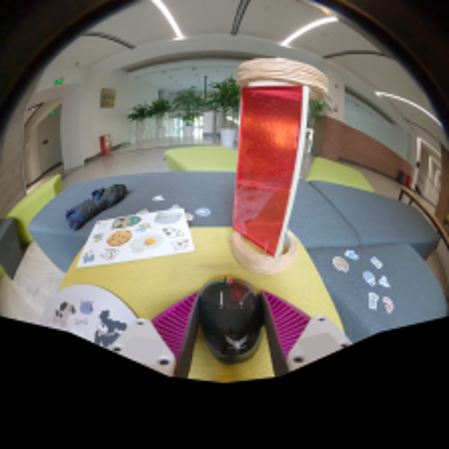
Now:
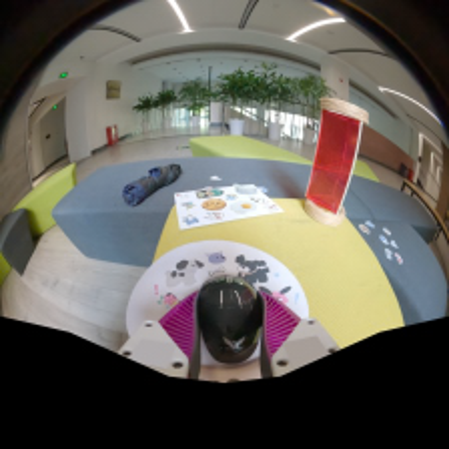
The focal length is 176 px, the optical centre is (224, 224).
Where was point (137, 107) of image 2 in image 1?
[131, 116]
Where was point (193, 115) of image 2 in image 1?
[187, 125]
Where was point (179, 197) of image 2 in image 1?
[97, 226]
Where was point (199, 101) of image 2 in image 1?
[193, 110]
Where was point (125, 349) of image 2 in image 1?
on the gripper
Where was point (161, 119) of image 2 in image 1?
[155, 128]
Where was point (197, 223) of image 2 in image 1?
[90, 262]
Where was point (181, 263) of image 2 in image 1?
[63, 304]
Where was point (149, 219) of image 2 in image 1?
hidden
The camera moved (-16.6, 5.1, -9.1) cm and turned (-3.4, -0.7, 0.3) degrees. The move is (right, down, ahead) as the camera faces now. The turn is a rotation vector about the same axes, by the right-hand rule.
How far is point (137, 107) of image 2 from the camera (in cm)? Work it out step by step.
Match in image 1: (131, 116)
Lens distortion: too large to triangulate
Estimated depth ≈ 449.0 cm
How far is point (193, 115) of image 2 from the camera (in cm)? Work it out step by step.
Match in image 1: (187, 125)
Lens distortion: too large to triangulate
Estimated depth ≈ 497.0 cm
